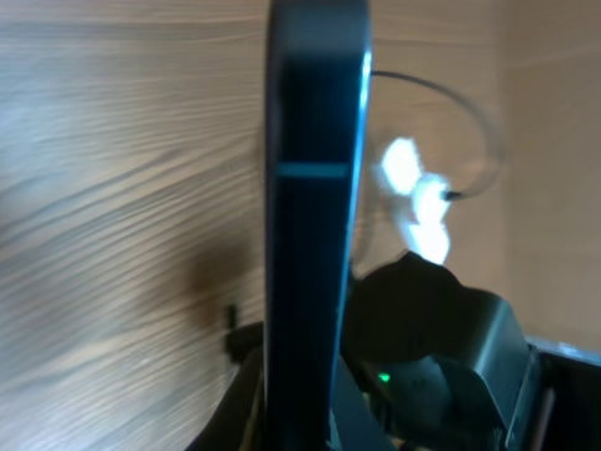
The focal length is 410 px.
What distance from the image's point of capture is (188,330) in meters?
0.337

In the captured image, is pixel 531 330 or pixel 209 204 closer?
pixel 209 204

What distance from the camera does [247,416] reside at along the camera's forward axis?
6.3 cm

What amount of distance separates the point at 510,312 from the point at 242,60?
0.296 metres

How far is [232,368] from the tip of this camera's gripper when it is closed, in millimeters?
302

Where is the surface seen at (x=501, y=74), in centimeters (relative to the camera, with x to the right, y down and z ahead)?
(39.8, -29.9, 82.4)

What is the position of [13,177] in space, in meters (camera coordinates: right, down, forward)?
(-0.176, -0.030, 0.239)

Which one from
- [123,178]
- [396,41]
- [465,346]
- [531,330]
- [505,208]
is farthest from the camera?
[531,330]

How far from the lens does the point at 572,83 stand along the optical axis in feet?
2.505

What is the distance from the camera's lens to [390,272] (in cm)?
20.1

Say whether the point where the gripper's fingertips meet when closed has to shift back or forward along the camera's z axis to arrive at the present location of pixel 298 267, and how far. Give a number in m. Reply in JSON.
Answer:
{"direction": "back", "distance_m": 0.043}

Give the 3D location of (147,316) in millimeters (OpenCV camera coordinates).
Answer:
(-119, 70, 309)

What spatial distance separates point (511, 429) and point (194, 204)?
25.9 centimetres

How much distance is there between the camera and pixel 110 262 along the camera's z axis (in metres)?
0.286

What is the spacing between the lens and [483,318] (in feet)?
0.553

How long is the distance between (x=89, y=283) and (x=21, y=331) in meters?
0.049

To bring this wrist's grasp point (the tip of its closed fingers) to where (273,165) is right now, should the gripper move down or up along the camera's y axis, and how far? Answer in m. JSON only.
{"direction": "up", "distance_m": 0.041}

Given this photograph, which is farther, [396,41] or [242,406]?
[396,41]

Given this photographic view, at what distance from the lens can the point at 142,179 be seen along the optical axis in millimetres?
300

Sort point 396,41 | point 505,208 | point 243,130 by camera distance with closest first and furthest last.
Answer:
point 243,130
point 396,41
point 505,208

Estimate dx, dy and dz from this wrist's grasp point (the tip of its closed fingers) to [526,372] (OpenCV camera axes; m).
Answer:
(0.118, 0.039, 0.110)

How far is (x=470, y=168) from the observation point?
0.746 meters

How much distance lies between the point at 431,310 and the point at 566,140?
0.786 m

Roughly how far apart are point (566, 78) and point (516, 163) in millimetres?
174

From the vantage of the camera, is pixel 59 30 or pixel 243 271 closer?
pixel 59 30

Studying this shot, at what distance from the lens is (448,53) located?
65.9 centimetres

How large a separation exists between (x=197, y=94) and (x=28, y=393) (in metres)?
0.247
